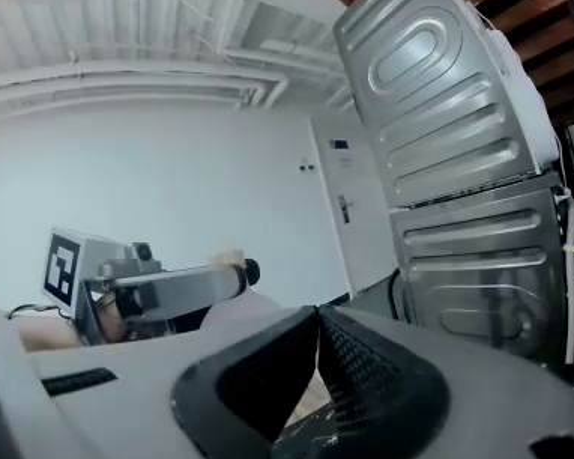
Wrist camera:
Taking 52 inches as the threshold, is pixel x=239, y=86 beyond it from the camera? (yes/no)
Yes
For pixel x=416, y=277 and pixel x=253, y=145, which is farther from the camera?
Pixel x=253, y=145
Which one is less deep in the scene, pixel x=502, y=310 or pixel x=398, y=116?
Pixel x=502, y=310
How much distance separates the camera from pixel x=194, y=345, in inches?
3.3 inches
Pixel x=236, y=152 is less than 40 inches from camera, true? (yes/no)
No
How far does pixel x=239, y=86 sit from pixel x=194, y=345, in inches?
84.3 inches
how far is it pixel x=398, y=116 to pixel x=253, y=145
Answer in inches.
65.5 inches
Pixel x=502, y=310 to pixel x=236, y=152, how far, in inches?
81.6 inches
